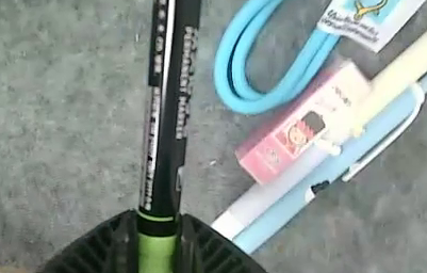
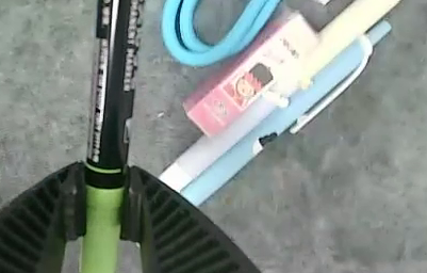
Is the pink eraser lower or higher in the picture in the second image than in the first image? higher
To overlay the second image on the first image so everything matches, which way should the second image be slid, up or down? down
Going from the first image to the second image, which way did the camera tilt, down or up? down
